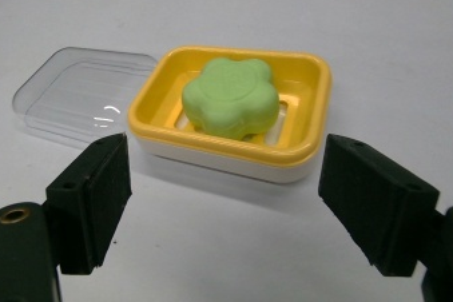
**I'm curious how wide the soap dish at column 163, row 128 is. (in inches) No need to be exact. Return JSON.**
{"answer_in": 5}

